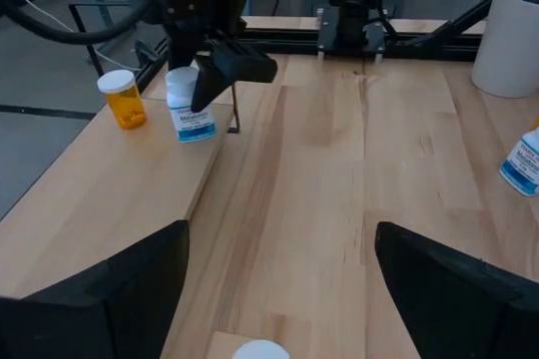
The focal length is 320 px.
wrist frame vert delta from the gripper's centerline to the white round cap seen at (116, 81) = Up: 4 centimetres
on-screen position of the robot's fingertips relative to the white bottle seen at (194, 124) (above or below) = Below
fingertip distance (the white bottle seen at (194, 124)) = 31 centimetres
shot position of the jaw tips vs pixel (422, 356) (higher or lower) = Higher
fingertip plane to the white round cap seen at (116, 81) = 31 centimetres
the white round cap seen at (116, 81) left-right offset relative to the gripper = Left: 19 centimetres
